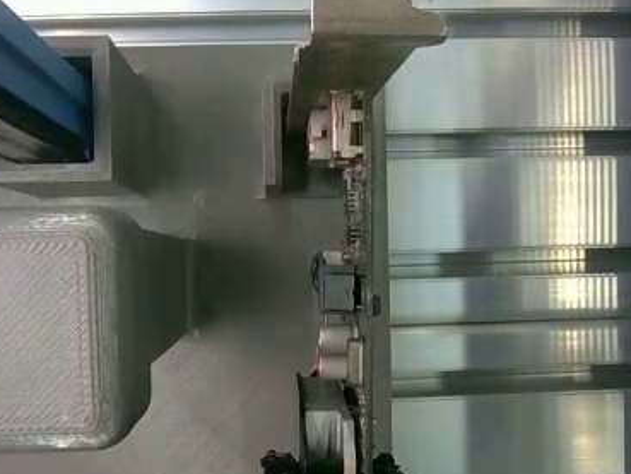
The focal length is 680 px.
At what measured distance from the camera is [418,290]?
0.740 ft

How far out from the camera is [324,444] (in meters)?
0.138

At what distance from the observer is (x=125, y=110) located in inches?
7.52

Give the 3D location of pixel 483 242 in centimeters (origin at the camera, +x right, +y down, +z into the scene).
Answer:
(5.6, 0.2, 22.7)

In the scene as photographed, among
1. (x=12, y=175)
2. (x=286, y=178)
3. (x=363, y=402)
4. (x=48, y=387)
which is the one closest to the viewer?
(x=48, y=387)

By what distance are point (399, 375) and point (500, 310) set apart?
4.0 cm

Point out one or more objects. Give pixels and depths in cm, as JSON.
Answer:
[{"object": "gpu", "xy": [346, 295], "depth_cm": 14.0}]

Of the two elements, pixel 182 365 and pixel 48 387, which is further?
pixel 182 365

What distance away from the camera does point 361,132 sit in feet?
0.445

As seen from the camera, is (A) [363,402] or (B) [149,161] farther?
(B) [149,161]

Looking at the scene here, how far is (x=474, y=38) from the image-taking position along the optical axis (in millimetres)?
229

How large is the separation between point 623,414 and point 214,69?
0.585ft

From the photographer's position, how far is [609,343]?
0.227 metres

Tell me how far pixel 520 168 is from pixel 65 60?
0.145 metres

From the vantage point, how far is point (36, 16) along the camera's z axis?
0.222 meters

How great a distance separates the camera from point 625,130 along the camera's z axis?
0.230 m

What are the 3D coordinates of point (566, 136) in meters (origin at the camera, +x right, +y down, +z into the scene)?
(0.084, -0.034, 0.229)

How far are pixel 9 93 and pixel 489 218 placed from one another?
0.504 feet
